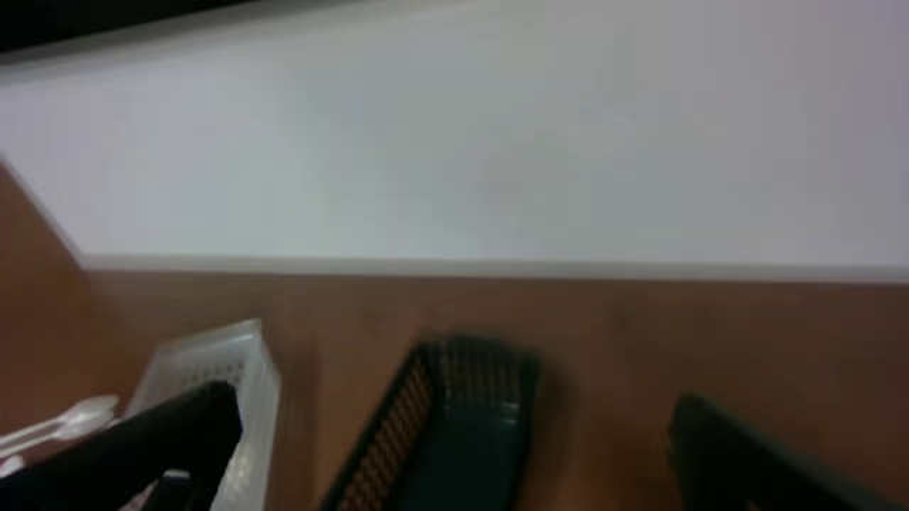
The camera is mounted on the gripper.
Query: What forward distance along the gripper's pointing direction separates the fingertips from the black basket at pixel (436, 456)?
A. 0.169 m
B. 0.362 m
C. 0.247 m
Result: C
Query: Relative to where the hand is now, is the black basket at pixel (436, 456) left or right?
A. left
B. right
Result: A
